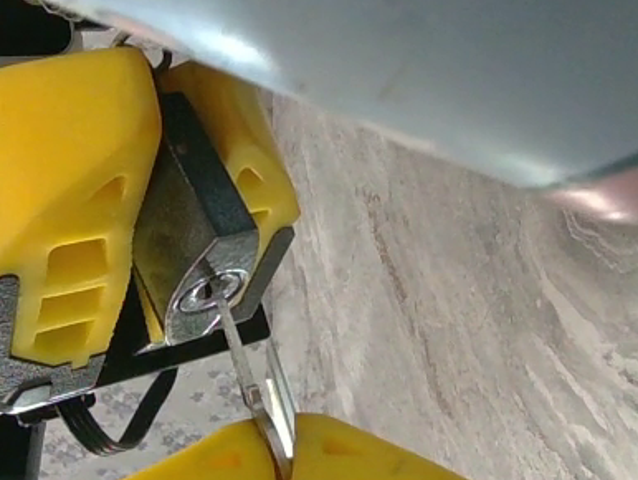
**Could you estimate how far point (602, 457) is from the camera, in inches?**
5.7

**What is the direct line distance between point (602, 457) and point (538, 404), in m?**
0.026

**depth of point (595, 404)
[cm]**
14.6

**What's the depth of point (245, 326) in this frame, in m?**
0.161

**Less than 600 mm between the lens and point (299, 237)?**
Yes

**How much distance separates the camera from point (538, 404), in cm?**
17.0

